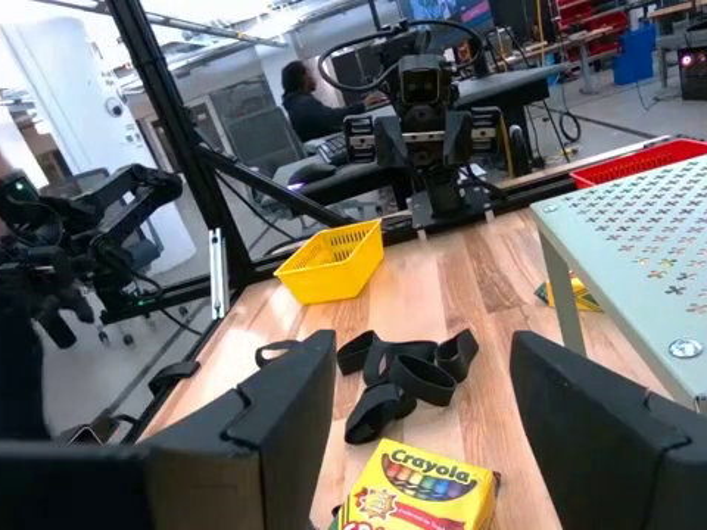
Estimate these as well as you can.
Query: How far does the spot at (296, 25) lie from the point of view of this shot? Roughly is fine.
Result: 170 in.
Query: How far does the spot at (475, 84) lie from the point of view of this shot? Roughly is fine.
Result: 53 in.
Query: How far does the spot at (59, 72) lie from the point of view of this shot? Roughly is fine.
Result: 150 in.
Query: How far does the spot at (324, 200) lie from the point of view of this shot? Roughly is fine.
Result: 46 in.
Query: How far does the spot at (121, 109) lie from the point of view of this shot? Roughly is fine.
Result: 163 in.
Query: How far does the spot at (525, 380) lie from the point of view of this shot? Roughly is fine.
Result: 4 in.
